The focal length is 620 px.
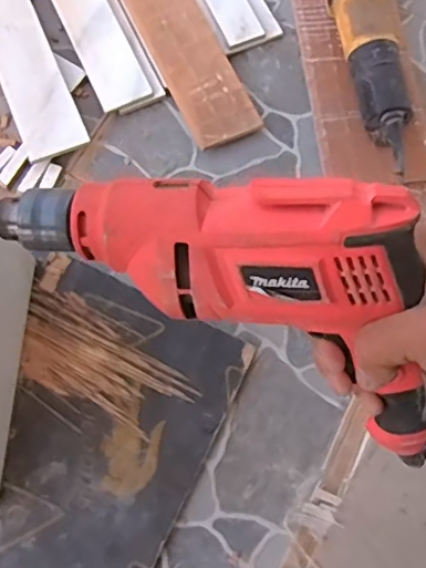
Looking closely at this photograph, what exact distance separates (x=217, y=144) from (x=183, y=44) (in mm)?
141

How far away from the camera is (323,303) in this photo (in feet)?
0.965

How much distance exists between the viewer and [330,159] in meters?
0.698

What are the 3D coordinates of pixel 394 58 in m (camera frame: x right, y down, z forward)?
(0.199, -0.247, 0.664)

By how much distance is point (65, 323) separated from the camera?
0.641m

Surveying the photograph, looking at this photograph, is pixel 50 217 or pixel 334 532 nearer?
pixel 50 217

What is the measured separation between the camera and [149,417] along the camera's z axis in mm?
615

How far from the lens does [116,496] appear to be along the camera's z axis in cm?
58.7

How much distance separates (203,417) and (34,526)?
0.599 feet

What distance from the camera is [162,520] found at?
1.921 ft

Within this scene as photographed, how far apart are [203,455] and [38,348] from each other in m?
0.197

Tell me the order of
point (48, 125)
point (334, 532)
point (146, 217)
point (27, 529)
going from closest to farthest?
1. point (146, 217)
2. point (334, 532)
3. point (27, 529)
4. point (48, 125)

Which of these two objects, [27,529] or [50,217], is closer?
[50,217]

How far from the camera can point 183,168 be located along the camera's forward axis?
27.75 inches

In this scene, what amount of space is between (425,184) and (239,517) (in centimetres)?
40.4

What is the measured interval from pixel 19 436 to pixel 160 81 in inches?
16.67

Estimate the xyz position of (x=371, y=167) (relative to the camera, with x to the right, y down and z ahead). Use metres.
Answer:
(0.180, -0.133, 0.698)

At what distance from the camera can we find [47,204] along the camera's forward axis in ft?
1.041

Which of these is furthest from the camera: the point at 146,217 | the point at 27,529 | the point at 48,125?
the point at 48,125

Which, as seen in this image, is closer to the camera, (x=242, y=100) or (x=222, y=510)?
(x=222, y=510)

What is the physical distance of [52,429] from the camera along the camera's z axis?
0.613m

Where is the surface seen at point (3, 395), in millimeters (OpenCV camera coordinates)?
(-200, 106, 599)

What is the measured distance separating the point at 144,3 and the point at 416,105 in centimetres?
35.6
